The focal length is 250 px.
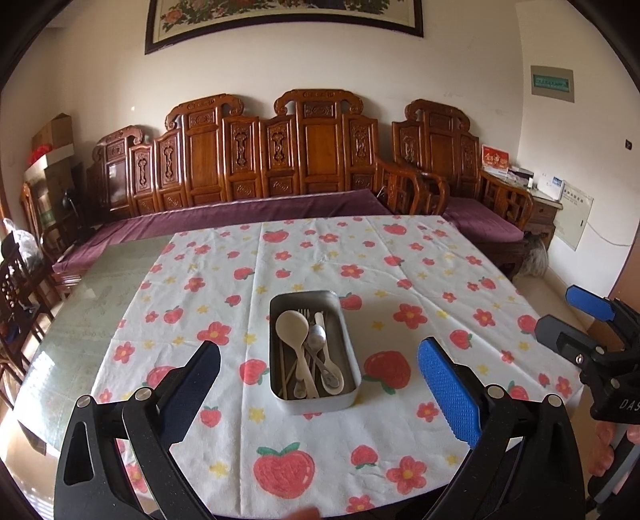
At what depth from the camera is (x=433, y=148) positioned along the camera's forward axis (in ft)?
4.381

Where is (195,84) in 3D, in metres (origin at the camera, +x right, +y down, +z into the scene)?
(-0.757, -1.150, 1.030)

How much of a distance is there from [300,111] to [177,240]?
3.325ft

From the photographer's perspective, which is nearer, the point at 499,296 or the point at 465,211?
the point at 499,296

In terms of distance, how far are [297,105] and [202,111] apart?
0.572 m

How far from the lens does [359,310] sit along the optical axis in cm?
48.1

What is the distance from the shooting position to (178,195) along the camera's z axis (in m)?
1.298

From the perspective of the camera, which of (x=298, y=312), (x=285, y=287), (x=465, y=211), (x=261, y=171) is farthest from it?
(x=261, y=171)

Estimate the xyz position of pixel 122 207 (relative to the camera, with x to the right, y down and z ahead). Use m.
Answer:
(-1.363, -0.447, 1.249)

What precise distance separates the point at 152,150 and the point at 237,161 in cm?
61.7

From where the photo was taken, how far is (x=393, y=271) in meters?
0.588

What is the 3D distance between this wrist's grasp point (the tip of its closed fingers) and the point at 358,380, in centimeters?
21.5

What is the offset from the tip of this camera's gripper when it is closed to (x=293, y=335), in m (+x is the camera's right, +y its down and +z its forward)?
(-0.044, 0.070, 0.264)

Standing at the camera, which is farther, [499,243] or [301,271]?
[499,243]

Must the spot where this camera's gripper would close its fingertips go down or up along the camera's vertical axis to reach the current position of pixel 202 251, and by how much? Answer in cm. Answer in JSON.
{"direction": "up", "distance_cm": 9.8}

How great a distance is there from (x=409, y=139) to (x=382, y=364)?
4.734 feet

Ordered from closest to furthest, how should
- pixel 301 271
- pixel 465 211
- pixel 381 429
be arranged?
pixel 381 429 < pixel 301 271 < pixel 465 211

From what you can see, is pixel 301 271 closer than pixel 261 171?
Yes

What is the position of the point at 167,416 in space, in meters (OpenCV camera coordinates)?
(-0.051, 0.048, 0.060)

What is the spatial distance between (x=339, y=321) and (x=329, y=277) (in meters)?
0.146

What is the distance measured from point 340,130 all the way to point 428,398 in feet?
4.562

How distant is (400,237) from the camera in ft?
2.385

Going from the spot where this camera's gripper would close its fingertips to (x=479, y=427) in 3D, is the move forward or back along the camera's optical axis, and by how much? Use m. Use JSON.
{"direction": "back", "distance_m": 0.076}

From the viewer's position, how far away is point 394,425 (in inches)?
11.35

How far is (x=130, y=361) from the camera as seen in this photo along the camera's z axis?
1.155 feet

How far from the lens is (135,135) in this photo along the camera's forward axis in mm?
1082

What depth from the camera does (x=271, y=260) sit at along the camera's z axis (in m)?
0.628
